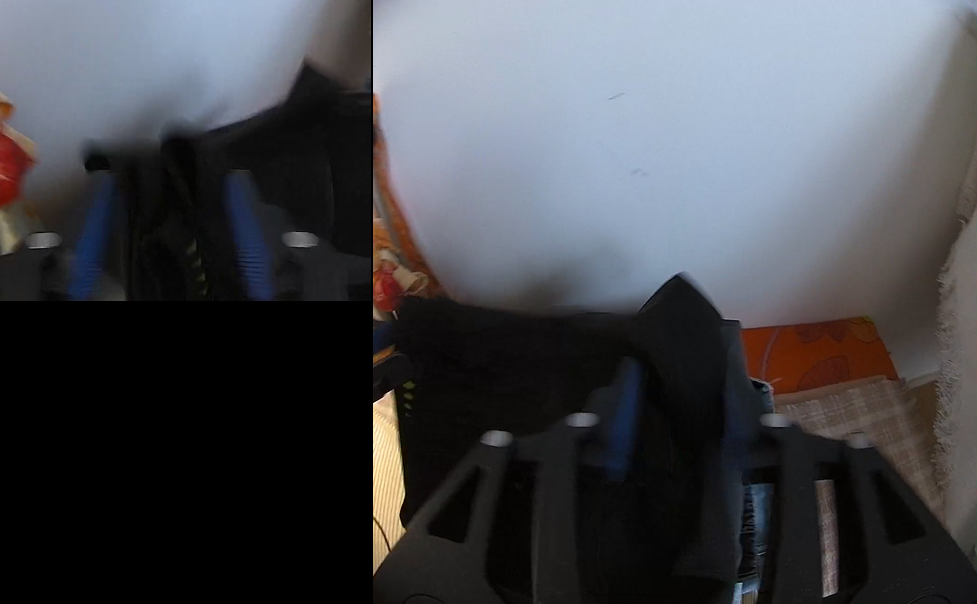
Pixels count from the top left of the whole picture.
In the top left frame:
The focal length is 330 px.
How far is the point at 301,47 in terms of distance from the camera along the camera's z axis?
0.399 metres

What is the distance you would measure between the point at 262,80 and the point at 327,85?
14.3 centimetres

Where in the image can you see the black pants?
[203,271]

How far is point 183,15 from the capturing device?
0.252 meters

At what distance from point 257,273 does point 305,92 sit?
0.209 metres

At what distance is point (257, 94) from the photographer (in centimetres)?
39.0

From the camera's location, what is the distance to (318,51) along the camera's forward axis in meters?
0.433

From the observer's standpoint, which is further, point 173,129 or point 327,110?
point 173,129

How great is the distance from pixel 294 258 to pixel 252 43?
29.6cm

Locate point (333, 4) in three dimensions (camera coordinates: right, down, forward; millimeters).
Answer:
(214, -197, 393)

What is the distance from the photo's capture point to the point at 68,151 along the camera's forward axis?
0.853 ft

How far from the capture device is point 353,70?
0.551 m

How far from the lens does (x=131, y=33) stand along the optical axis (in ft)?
0.761

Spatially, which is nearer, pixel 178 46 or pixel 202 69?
pixel 178 46

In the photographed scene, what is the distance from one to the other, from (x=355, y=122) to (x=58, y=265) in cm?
24.8

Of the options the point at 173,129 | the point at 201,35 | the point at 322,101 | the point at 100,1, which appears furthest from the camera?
the point at 173,129

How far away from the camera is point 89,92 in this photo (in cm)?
23.9

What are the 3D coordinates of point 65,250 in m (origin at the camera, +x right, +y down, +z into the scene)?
(-0.030, 0.027, 0.077)
